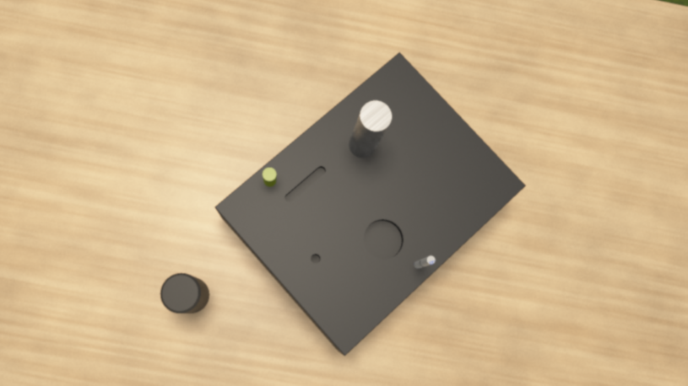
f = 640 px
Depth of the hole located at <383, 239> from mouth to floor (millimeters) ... 6
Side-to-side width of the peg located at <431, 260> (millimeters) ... 4
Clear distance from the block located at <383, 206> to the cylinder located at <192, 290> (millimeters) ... 33
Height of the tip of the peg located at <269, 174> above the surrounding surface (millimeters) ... 17
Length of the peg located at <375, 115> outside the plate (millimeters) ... 56
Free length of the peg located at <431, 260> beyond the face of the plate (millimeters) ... 33
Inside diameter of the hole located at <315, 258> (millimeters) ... 5
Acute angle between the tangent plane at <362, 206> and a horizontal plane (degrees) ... 0
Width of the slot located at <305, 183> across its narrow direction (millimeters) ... 5
